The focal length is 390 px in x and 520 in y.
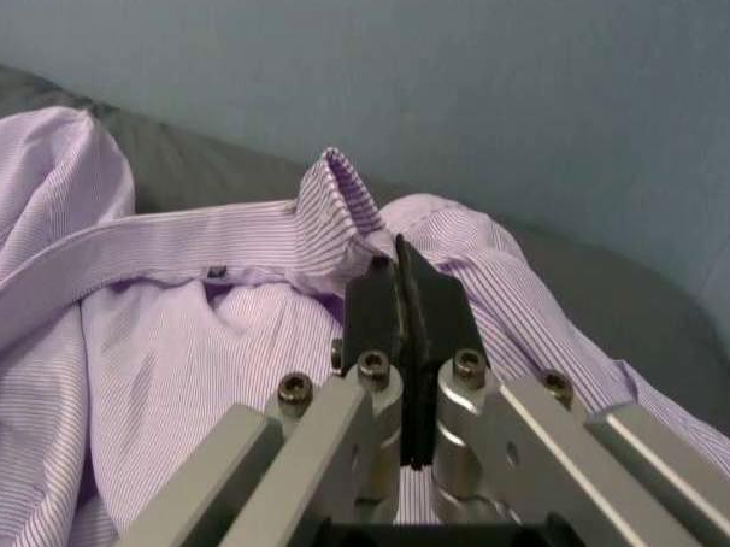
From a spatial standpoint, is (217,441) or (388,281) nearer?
(217,441)

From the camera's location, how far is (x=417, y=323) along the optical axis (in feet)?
0.361

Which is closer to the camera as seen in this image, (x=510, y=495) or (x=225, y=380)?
(x=510, y=495)

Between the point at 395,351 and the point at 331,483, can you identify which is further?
the point at 395,351

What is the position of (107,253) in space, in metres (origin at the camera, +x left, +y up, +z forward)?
(0.179, 0.010, 0.267)

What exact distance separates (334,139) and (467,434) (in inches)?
19.05

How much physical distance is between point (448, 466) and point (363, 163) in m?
0.472

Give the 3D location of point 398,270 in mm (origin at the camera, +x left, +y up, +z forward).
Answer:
(-11, 1, 136)

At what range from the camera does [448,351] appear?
0.330ft

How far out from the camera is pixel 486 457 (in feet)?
0.282

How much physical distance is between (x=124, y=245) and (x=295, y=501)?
26.6 centimetres

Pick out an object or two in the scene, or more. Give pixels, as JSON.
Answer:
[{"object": "shirt", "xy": [337, 192]}]

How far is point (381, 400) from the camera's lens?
0.091m

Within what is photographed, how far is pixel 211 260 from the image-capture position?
288mm

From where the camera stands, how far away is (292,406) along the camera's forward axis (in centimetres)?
8.7

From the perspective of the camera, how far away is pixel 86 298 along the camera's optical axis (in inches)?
10.45

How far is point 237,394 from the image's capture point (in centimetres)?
22.5
